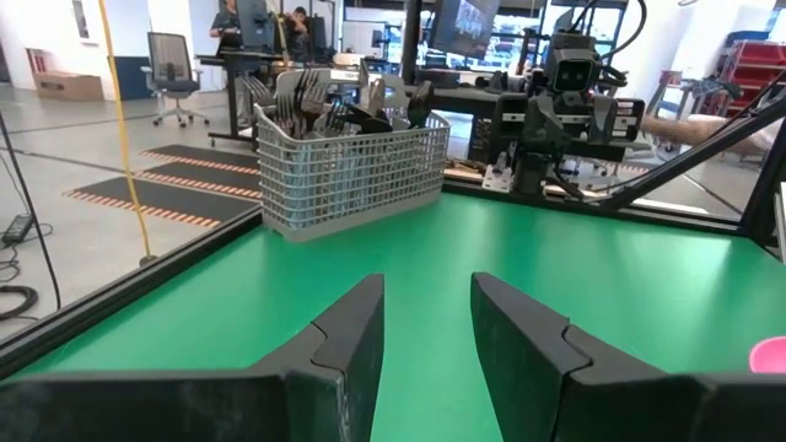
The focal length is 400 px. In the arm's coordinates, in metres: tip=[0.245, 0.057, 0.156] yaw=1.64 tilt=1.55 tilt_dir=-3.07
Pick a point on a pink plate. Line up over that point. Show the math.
Pink plate: at (768, 354)
Going straight down, the gripper lands: below the image
Error right in the image ≈ 0.310 m
Error up in the image ≈ 0.175 m
Image right, in the arm's axes = (cos(yaw), sin(yaw)) = (cos(1.64), sin(1.64)) = (-0.069, 0.998)
Image up, in the arm's axes = (-sin(yaw), cos(yaw)) = (-0.998, -0.069)
Move = error right * image right + error up * image up = 0.310 * (-0.069, 0.998) + 0.175 * (-0.998, -0.069) = (-0.196, 0.297) m
Target = tip + move = (0.245, 0.057) + (-0.196, 0.297) = (0.049, 0.354) m
Distance to move = sqrt((-0.196)^2 + 0.297^2) = 0.356 m
Lined up to begin with (within 0.02 m)? 0.356 >= 0.02, so no
